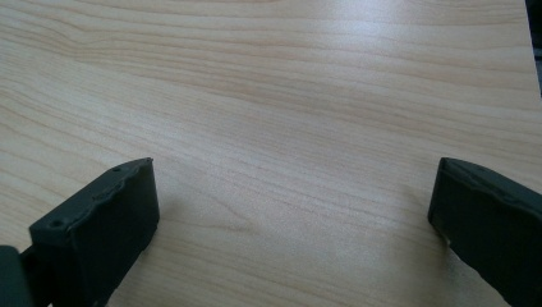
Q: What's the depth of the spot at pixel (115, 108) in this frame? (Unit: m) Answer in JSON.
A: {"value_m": 0.12}
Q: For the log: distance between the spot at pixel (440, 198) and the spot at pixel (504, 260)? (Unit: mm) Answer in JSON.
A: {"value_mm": 22}
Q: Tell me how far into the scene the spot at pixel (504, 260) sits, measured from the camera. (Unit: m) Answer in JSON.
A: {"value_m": 0.06}
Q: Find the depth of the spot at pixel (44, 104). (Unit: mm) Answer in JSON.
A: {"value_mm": 121}
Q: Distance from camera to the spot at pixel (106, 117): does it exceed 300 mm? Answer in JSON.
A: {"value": false}
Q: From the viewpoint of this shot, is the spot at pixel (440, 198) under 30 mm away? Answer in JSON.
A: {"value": false}
